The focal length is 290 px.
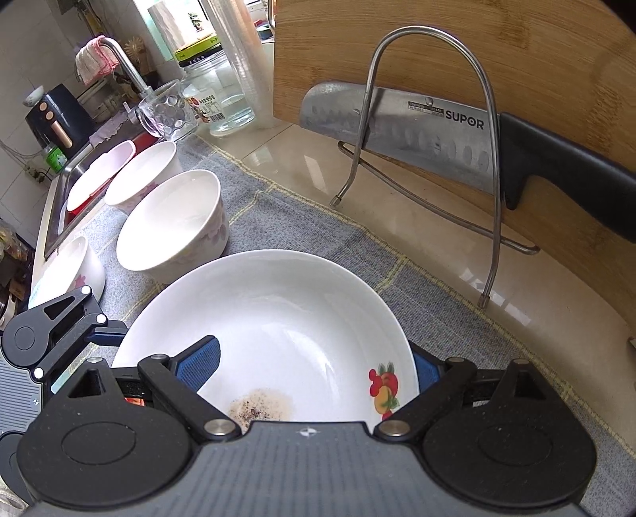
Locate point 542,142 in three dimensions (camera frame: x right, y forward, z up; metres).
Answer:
(0.099, 0.087, 0.055)

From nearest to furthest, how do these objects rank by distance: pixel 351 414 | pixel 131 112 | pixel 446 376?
pixel 446 376 → pixel 351 414 → pixel 131 112

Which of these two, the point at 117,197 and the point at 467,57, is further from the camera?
the point at 117,197

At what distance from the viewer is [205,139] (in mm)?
395

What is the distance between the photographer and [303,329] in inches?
6.06

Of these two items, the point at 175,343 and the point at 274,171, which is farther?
the point at 274,171

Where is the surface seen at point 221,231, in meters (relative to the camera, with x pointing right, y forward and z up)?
(-0.070, 0.225, 0.031)

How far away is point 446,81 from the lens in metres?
0.119

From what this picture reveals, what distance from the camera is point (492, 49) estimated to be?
0.094 meters

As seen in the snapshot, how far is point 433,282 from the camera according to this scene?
0.602 ft

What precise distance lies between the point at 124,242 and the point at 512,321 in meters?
0.303

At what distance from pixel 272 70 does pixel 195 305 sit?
308mm

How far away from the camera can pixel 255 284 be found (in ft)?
0.523

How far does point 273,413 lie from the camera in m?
0.133

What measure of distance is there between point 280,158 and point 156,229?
5.98 inches

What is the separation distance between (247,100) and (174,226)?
0.653ft

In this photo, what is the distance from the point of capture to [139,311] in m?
0.230

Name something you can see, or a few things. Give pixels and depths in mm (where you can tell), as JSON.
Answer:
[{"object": "plate", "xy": [278, 318], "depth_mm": 159}, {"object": "glass jar", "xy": [223, 100]}, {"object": "sink", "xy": [60, 187]}]
